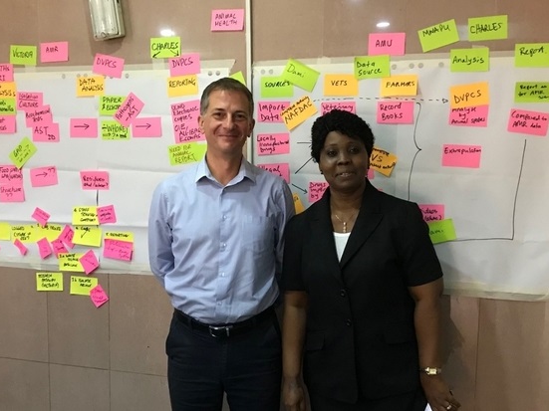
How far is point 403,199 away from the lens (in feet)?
5.19

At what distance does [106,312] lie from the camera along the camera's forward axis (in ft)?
6.48

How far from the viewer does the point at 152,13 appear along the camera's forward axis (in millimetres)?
1805

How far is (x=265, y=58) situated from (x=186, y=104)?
0.33 m

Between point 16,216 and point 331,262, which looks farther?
point 16,216

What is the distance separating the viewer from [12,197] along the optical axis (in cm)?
202

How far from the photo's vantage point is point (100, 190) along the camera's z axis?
75.9 inches

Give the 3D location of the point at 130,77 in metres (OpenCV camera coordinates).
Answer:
(-0.53, -0.47, 1.85)

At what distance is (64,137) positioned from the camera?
195cm

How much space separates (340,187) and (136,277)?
3.08 feet

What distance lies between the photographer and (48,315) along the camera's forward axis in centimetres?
205

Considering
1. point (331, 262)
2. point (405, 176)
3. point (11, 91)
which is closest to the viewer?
point (331, 262)

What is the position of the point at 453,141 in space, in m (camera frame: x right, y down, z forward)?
(0.57, -0.20, 1.59)

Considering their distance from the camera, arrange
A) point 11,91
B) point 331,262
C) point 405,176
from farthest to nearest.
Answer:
point 11,91 > point 405,176 > point 331,262

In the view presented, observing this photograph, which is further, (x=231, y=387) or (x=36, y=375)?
(x=36, y=375)

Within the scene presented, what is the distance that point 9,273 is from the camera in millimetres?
2072

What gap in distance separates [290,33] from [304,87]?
0.19 meters

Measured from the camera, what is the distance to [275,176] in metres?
1.60

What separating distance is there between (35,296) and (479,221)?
5.62 ft

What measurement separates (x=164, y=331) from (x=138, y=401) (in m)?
0.31

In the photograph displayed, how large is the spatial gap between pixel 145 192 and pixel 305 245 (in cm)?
73

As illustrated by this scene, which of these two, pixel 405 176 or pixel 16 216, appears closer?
pixel 405 176

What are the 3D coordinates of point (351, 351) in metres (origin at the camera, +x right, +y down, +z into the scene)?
(0.21, 0.40, 1.38)
